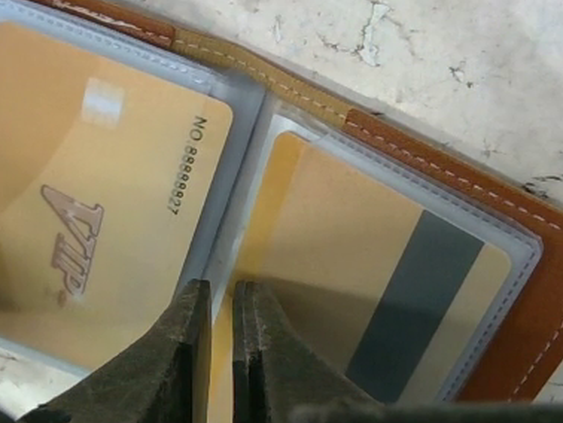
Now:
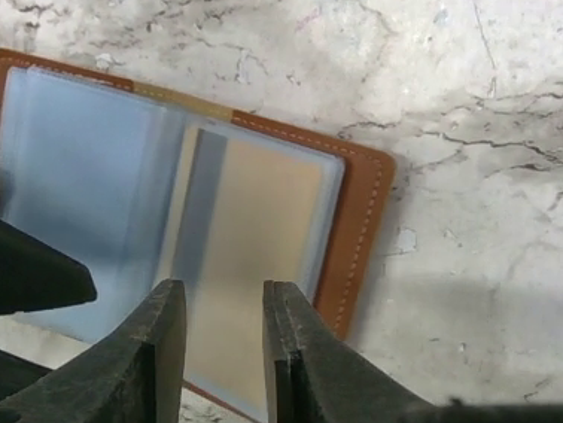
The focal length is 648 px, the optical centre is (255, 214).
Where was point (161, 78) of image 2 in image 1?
[230, 23]
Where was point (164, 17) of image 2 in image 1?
out of view
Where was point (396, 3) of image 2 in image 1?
out of view
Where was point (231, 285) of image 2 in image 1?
hidden
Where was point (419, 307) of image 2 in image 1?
out of view
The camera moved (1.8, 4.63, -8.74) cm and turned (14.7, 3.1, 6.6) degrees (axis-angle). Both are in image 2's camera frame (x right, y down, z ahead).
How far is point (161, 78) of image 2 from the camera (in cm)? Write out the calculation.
Same point in image 1: (230, 23)
Lens distortion: small
Without the rotation = (230, 23) rotated by (-14.7, -3.1, -6.6) degrees = (185, 200)
Parallax in y = 200 - 78 = 122 px
Pixels from centre = 200 - 214 = -14 px
Depth = (focal length × move down - pixels from centre × move ahead) / parallax = (648 × 4.63 - (-14) × (-8.74)) / 122 = (3000.24 - 122.36) / 122 = 2877.88 / 122 = 23.6 cm
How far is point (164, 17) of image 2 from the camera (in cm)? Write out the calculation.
Same point in image 1: out of view, so can't triangulate
Depth ≈ 23.1 cm
